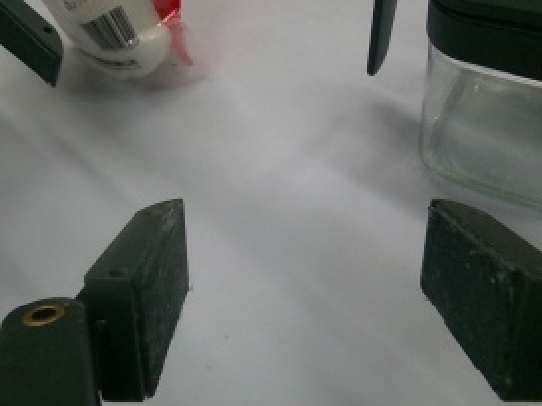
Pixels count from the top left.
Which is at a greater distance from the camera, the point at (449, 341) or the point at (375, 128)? the point at (375, 128)
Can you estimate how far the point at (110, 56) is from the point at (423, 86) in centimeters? about 16.4 cm
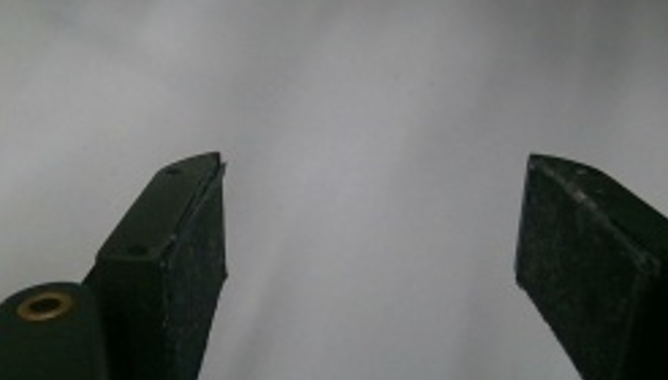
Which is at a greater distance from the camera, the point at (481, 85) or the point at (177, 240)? the point at (481, 85)
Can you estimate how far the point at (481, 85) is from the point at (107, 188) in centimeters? about 13.5 cm
